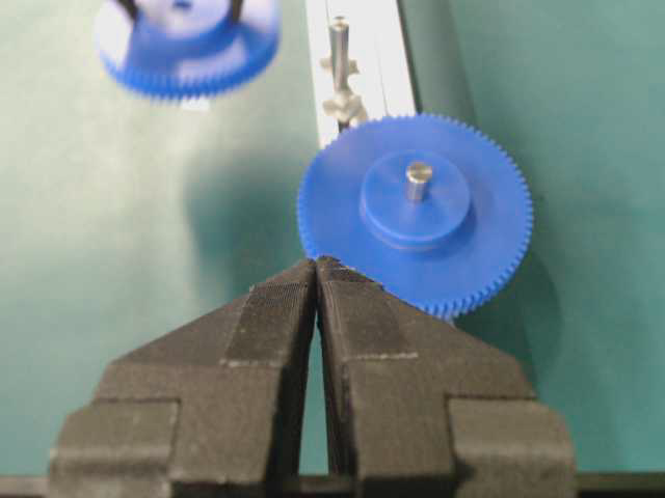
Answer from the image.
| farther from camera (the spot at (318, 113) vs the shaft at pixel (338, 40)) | The spot at (318, 113) |
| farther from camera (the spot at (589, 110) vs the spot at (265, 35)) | The spot at (589, 110) |
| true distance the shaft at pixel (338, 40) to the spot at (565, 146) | 16 centimeters |
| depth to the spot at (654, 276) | 37 centimeters |
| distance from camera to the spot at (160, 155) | 41 centimeters |
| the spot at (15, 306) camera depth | 37 centimeters |
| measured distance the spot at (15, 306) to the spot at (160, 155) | 12 centimeters |
